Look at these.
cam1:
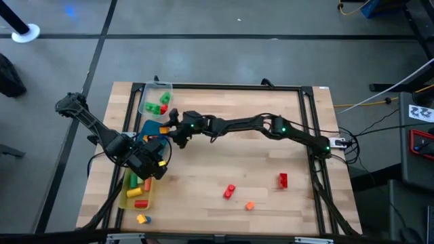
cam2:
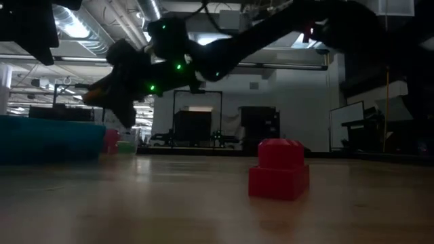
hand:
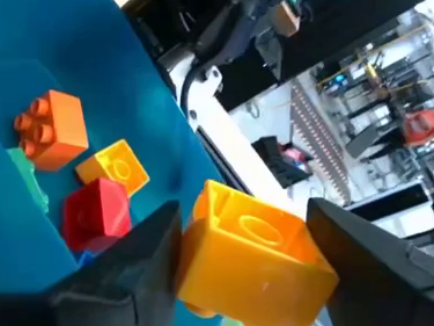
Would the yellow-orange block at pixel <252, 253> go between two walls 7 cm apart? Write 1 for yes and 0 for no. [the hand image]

1

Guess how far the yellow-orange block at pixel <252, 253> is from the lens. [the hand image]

8.3 cm

